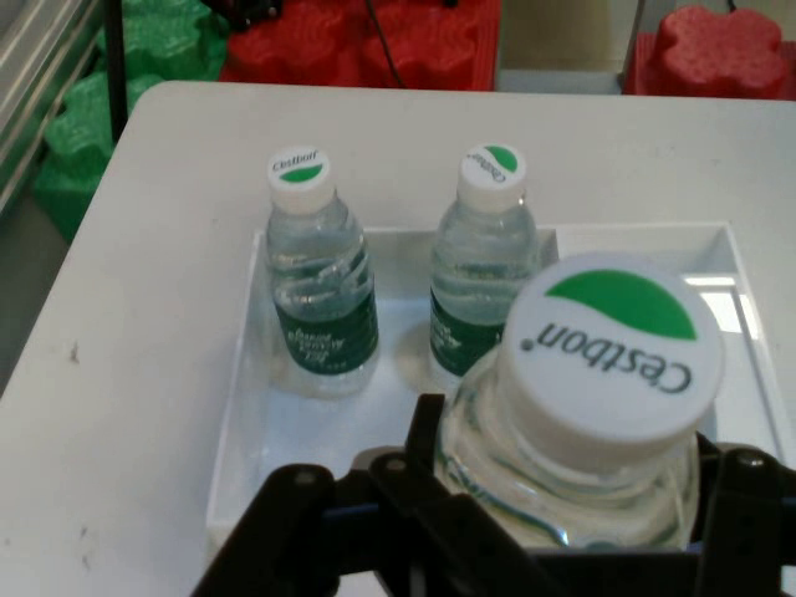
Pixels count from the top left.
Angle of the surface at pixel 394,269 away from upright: 1°
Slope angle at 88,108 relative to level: 1°
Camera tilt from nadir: 36°
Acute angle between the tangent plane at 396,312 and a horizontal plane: 1°
